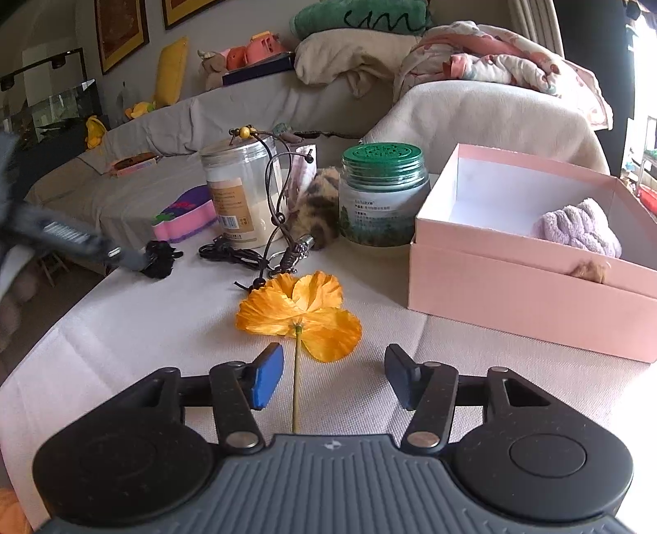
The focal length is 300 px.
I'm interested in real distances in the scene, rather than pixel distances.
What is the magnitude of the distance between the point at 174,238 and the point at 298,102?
879mm

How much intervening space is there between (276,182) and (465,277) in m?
0.195

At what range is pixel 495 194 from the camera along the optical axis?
302 mm

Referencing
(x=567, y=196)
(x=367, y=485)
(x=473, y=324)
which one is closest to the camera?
(x=367, y=485)

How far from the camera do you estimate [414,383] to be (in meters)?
0.095

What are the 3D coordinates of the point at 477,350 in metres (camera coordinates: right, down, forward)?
(0.087, 0.045, 0.168)

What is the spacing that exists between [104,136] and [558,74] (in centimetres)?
241.1

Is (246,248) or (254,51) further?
(254,51)

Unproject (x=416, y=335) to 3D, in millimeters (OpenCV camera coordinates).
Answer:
(52, 38, 185)

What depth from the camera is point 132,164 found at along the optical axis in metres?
1.176

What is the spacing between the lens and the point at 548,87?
339 millimetres

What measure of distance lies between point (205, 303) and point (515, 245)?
8.92 inches

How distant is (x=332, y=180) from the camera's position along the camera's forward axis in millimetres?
325

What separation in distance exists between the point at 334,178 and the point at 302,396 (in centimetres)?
24.3

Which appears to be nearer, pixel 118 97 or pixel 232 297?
pixel 232 297

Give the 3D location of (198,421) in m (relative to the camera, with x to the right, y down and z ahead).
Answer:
(-0.074, 0.079, 0.142)

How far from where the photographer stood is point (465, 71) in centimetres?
40.5

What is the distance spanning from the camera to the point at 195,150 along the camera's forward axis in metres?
1.272

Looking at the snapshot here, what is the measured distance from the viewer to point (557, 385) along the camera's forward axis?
13.5 centimetres

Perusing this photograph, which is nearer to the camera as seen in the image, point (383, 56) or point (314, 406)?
point (314, 406)

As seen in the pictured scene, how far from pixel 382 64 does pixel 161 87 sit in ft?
4.138

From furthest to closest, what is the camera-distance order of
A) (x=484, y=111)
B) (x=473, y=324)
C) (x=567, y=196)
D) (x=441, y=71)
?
(x=441, y=71) > (x=484, y=111) > (x=567, y=196) > (x=473, y=324)

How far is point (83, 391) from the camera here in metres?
0.164
